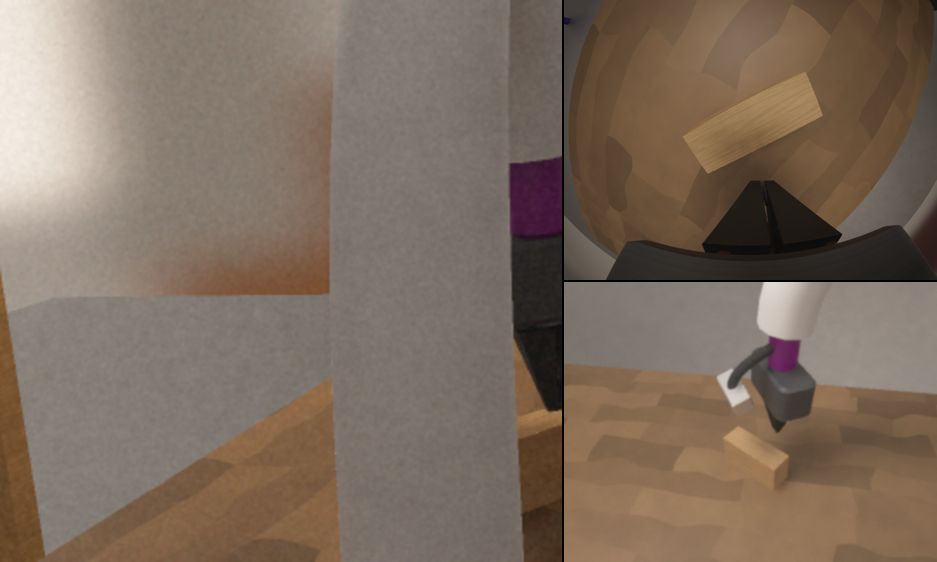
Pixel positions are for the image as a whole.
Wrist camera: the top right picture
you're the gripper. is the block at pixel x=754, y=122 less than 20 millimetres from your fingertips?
no
